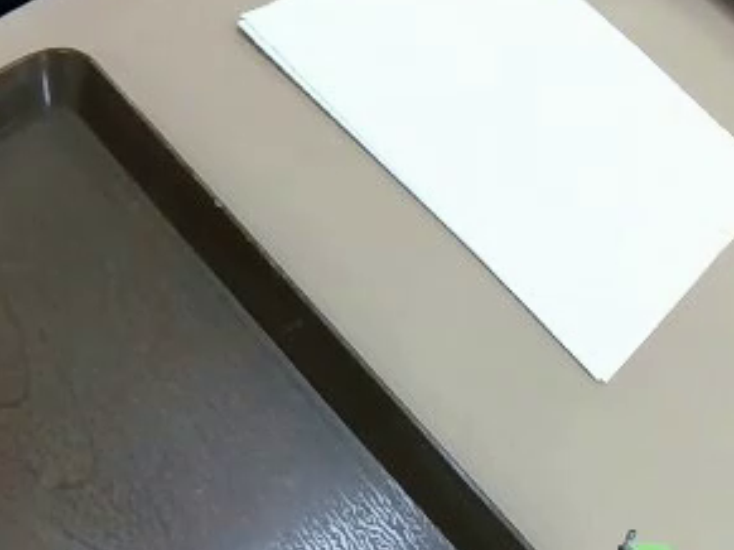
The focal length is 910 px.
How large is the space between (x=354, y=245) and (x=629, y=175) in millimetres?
184

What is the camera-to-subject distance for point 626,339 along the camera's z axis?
48.7cm

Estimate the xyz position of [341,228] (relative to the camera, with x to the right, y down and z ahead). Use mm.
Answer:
(-13, -25, 481)

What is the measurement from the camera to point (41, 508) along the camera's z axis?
381 millimetres

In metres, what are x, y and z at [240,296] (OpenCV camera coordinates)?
(-0.062, 0.010, 0.443)

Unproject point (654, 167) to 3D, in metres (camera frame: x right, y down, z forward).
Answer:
(0.179, -0.067, 0.546)

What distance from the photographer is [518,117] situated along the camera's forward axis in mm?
541

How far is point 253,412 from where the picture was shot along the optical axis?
1.381 feet

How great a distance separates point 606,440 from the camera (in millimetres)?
457

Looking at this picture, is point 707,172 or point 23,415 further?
point 707,172

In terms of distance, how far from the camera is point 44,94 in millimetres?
467

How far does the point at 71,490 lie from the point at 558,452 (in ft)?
0.781

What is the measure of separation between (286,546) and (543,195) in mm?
249

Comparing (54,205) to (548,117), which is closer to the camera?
(54,205)

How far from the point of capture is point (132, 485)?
0.394 meters

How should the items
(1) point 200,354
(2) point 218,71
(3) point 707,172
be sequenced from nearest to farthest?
(1) point 200,354, (2) point 218,71, (3) point 707,172

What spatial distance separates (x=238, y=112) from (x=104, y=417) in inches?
7.47

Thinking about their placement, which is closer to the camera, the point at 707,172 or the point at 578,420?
the point at 578,420

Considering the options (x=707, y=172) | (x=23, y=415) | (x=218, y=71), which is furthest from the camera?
(x=707, y=172)

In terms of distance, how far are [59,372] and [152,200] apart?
0.102 m

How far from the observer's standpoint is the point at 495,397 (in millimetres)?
456

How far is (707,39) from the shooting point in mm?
615

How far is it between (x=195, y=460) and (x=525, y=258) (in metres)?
0.211
